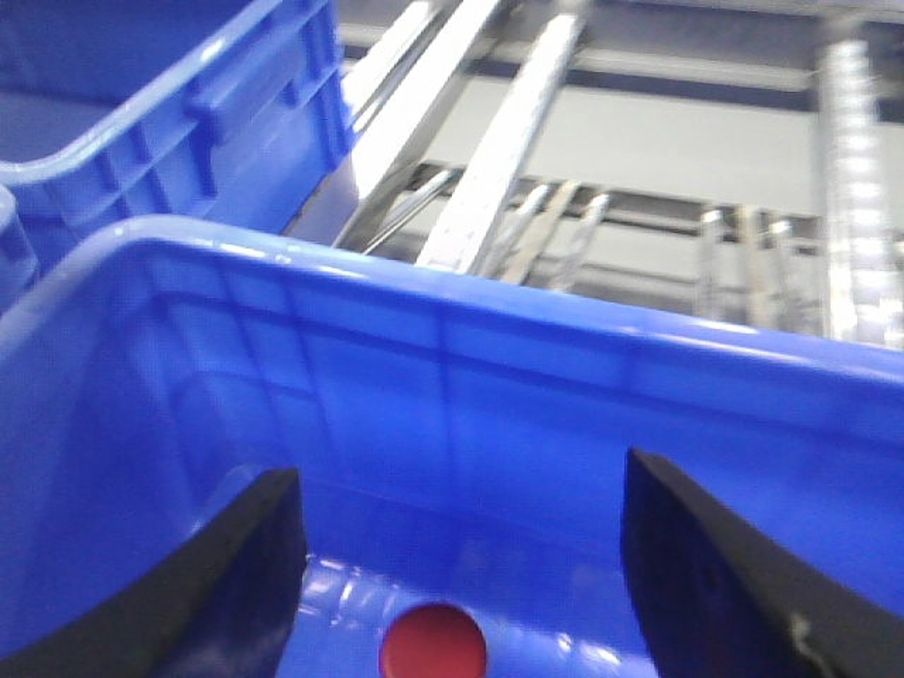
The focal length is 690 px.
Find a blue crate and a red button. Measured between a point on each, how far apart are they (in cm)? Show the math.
Blue crate: at (456, 415), depth ≈ 28.4 cm
Red button: at (434, 641), depth ≈ 24.0 cm
Gap in the image plane ≈ 7.2 cm
Depth gap = 28.4 - 24.0 = 4.4 cm
Straight-line distance = √(gap in the image plane² + depth gap²) = √(7.2² + 4.4²) = 8.4 cm
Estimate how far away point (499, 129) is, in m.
0.62
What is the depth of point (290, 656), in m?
0.31
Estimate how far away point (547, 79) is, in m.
0.68
